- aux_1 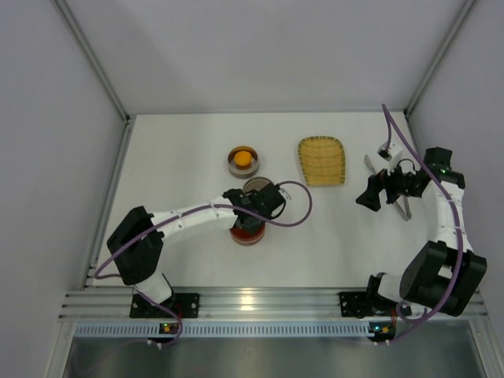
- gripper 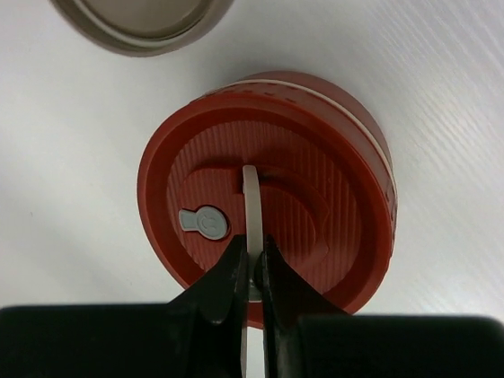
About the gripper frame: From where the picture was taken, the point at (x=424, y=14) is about 14.7 cm away.
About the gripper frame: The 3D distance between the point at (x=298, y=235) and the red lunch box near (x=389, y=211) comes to 3.6 cm.
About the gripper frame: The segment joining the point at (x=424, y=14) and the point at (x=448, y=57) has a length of 2.1 cm.
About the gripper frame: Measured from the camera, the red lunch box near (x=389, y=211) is 13.0 cm away.
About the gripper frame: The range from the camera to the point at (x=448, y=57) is 15.1 cm.
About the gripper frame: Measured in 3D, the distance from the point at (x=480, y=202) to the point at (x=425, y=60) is 7.7 cm.
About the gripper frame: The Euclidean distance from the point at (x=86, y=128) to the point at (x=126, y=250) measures 10.3 cm.
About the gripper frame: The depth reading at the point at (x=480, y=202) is 17.5 cm.
